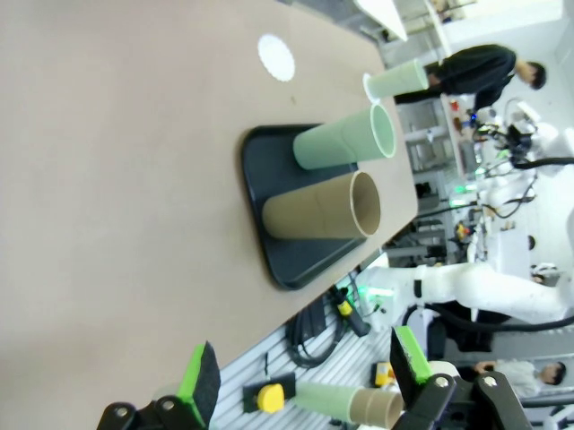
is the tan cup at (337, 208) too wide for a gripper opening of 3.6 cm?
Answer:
Yep.
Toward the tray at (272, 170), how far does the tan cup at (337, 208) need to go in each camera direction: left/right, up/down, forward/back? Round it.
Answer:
8 cm to the left, then 6 cm up, then 13 cm forward.
